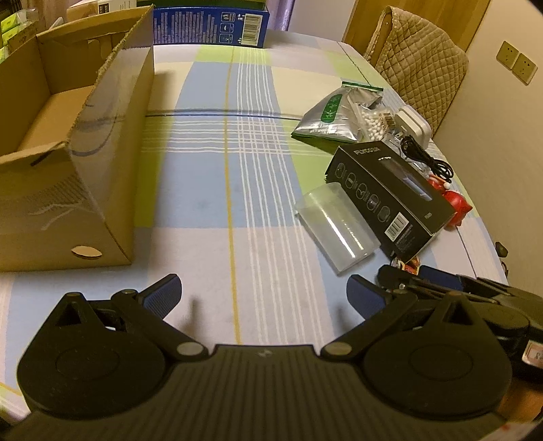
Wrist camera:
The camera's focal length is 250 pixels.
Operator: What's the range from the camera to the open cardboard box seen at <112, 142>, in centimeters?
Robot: About 14.9 centimeters
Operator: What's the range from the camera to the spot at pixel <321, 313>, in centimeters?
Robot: About 19.0 centimeters
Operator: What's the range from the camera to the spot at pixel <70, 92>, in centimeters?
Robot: About 30.1 centimeters
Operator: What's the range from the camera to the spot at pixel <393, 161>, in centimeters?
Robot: About 24.2 centimeters
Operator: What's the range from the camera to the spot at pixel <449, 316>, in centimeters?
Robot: About 6.9 centimeters
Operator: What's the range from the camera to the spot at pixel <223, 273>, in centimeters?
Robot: About 19.8 centimeters
